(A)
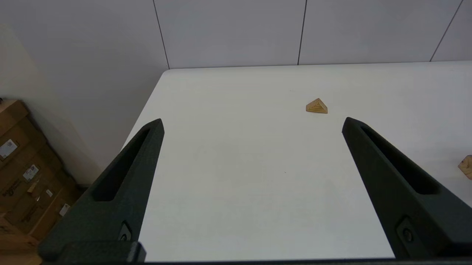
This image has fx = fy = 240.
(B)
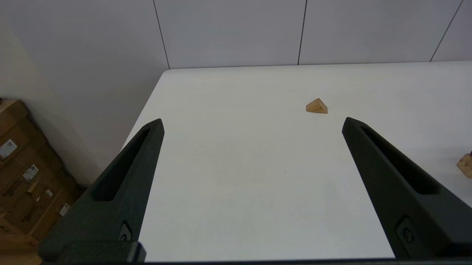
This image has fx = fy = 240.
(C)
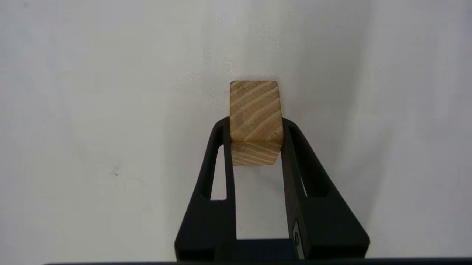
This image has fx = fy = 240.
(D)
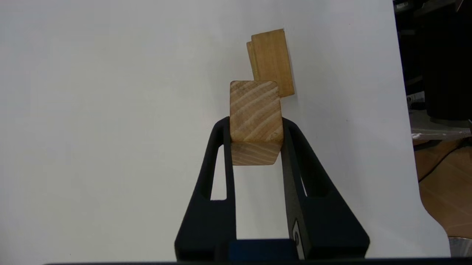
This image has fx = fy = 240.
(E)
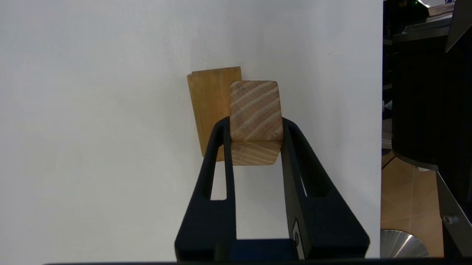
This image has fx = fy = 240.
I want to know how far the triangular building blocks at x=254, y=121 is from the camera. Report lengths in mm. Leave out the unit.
113

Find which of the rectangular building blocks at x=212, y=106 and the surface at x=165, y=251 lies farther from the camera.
surface at x=165, y=251

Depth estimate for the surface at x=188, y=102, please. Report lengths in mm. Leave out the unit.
186

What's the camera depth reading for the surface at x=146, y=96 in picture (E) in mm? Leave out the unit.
181

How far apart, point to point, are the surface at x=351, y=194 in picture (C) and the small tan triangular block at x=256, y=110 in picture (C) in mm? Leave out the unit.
89

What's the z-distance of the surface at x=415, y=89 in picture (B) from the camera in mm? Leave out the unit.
611

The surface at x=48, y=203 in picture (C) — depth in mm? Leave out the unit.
185

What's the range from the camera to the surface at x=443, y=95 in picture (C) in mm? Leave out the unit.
128

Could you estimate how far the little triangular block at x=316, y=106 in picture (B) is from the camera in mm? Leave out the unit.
539

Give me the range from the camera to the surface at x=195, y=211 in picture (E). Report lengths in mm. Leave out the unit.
75

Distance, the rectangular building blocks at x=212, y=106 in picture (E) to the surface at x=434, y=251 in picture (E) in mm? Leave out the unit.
1601

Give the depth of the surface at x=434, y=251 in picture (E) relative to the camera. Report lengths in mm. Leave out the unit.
1219

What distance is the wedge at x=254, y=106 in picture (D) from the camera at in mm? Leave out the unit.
116

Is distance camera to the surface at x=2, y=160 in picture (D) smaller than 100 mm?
No

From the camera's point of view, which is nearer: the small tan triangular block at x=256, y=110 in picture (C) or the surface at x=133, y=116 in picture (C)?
small tan triangular block at x=256, y=110 in picture (C)

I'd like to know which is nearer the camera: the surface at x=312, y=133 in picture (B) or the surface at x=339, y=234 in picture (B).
surface at x=339, y=234 in picture (B)

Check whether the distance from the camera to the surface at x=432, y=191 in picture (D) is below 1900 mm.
Yes

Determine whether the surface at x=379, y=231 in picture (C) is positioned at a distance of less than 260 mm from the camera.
Yes

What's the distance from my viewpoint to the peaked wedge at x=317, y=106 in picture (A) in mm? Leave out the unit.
538

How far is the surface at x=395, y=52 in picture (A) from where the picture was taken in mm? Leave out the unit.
699

